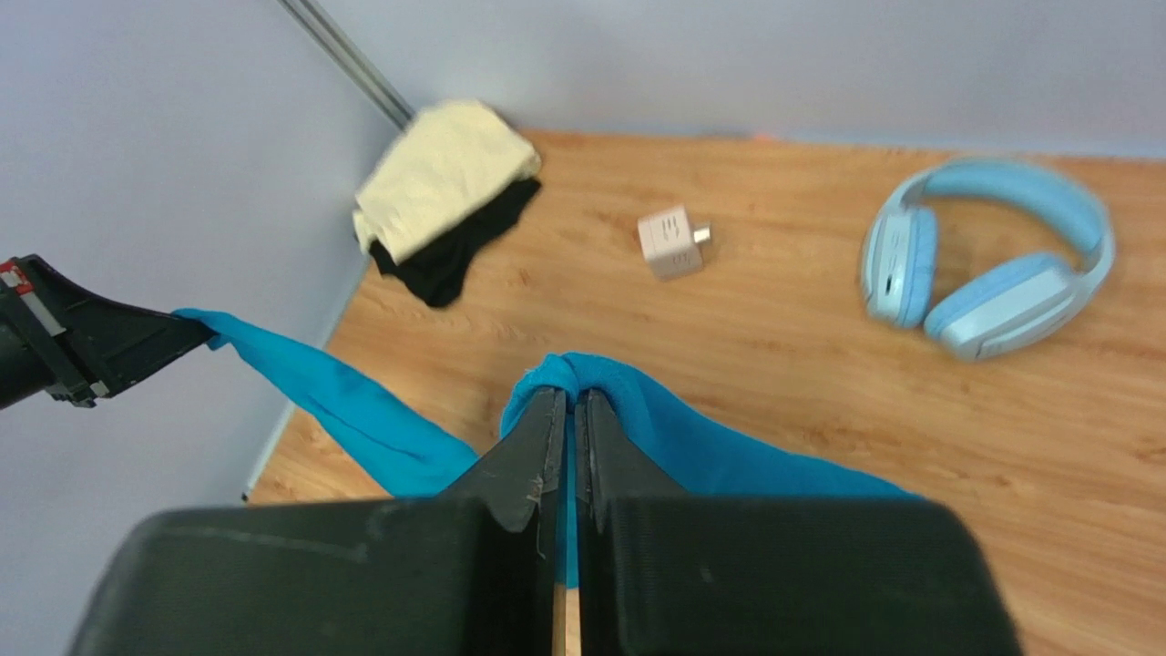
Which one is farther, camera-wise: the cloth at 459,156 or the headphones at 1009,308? The cloth.
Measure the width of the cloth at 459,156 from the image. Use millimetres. 279 millimetres.
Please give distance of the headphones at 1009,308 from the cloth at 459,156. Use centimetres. 70.4 centimetres.
